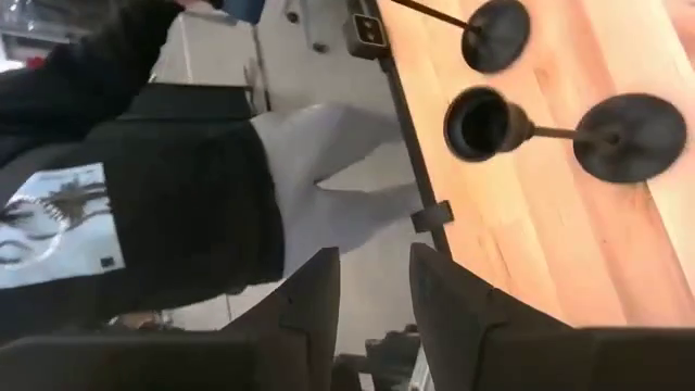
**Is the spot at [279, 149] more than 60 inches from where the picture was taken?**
No.

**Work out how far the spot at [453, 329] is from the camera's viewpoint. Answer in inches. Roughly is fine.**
3 inches.

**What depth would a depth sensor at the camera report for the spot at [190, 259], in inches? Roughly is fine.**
23 inches.

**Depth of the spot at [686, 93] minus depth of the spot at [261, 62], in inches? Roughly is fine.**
-93 inches.

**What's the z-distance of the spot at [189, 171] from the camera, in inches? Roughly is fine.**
24 inches.

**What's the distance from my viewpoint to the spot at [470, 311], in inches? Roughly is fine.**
3 inches.

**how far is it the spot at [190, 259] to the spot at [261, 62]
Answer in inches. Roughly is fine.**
92 inches.

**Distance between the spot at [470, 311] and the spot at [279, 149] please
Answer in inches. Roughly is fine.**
27 inches.

